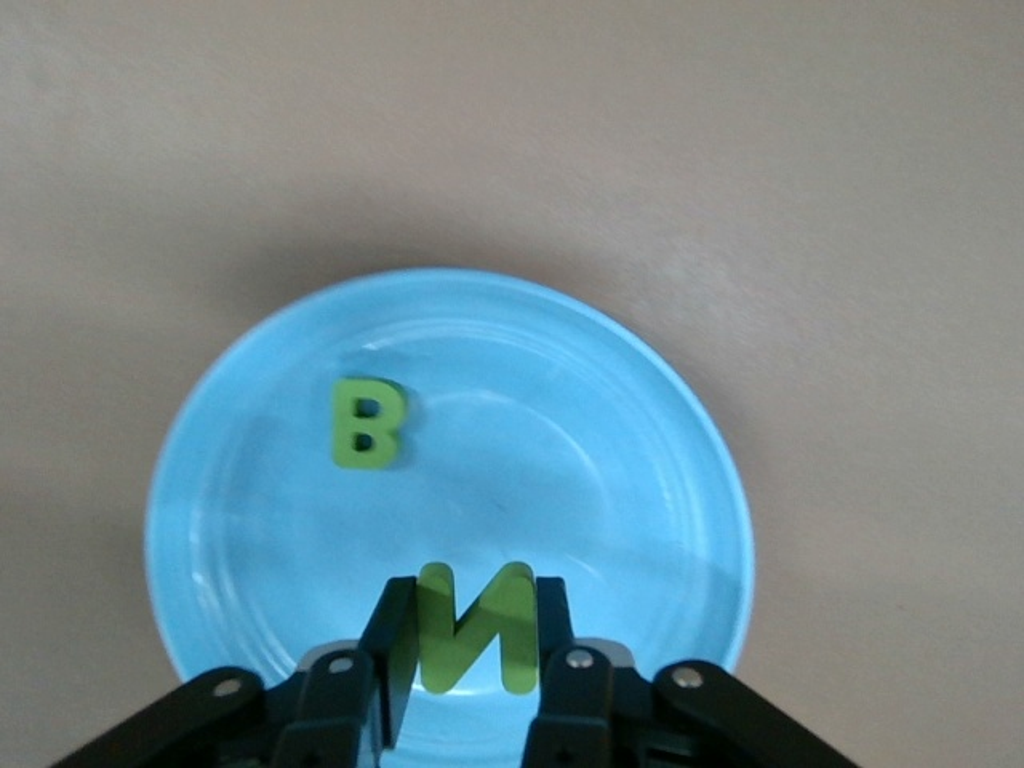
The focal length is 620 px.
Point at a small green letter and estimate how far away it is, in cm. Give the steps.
Pixel: (368, 404)
Opposite edges: (369, 380), (369, 468)
Size in pixels = 468 - 380 = 88 px
Physical size ≈ 3.0 cm
Depth = focal length * physical size / size in pixels = 620 * 3.0 / 88 = 21.1 cm
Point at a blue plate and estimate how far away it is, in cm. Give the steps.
Pixel: (564, 455)
Opposite edges: (154, 480), (733, 468)
Size in pixels = sqrt((733 - 154)^2 + (480 - 468)^2) = 579 px
Physical size ≈ 18.7 cm
Depth = focal length * physical size / size in pixels = 620 * 18.7 / 579 = 20.0 cm
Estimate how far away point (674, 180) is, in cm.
19.9
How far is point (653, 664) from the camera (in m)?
0.211
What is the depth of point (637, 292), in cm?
20.5
